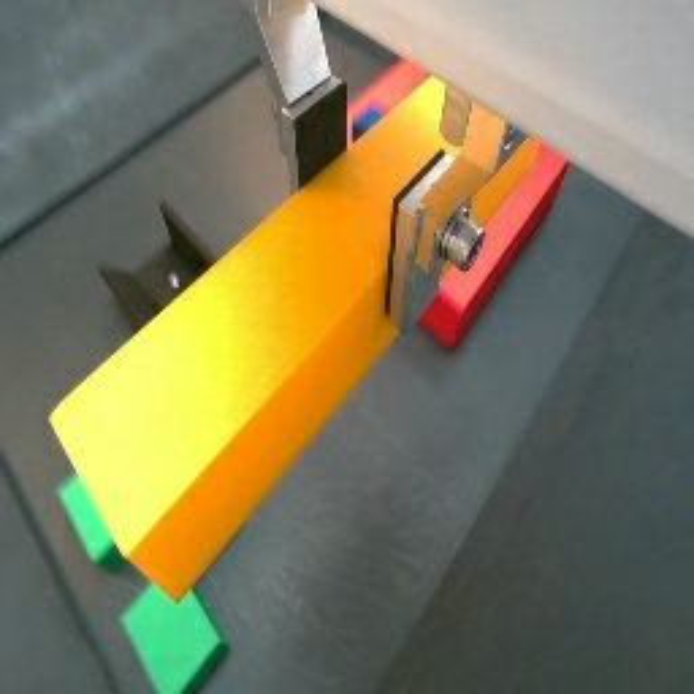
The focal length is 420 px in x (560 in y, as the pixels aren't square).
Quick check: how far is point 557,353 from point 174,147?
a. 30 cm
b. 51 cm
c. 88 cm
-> b
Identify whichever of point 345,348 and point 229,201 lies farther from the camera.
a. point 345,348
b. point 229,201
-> b
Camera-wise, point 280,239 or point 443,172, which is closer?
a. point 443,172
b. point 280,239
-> a
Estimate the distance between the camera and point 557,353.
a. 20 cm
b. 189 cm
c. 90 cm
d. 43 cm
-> d
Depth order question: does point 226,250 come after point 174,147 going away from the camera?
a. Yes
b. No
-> b
